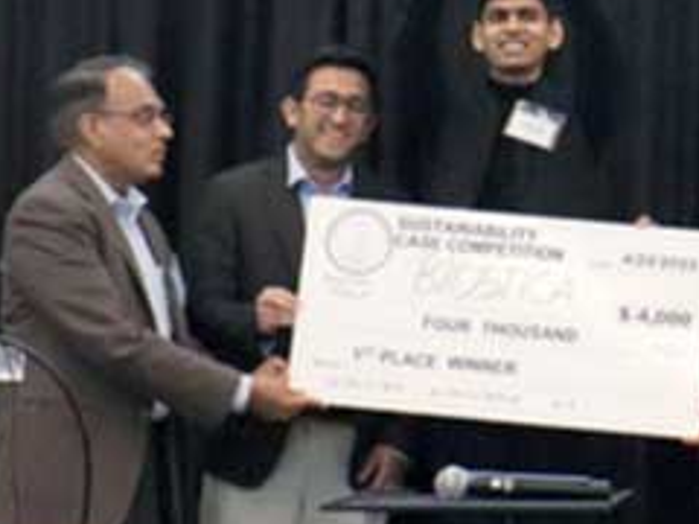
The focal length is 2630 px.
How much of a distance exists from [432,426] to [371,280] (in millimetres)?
497

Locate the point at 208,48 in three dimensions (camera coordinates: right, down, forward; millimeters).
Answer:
(-300, -454, 5582)

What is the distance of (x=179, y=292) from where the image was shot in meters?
5.07

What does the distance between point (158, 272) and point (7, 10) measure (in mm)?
983

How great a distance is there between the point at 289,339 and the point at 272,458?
239 mm

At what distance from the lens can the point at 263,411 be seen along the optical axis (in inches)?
192

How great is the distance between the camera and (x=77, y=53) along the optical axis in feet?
18.5

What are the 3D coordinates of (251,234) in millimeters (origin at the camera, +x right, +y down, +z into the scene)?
(-191, -54, 5142)

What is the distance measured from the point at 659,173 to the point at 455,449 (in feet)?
2.64

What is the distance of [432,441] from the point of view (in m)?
5.26

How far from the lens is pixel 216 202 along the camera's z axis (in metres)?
5.17

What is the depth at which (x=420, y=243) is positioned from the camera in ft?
16.0

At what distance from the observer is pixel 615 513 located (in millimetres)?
5495

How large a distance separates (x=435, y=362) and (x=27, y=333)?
75 cm

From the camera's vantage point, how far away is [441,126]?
5.36 meters

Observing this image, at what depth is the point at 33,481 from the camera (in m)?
4.71

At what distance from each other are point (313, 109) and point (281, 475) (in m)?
0.72

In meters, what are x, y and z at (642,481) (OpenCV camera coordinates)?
(0.61, 0.46, 5.50)
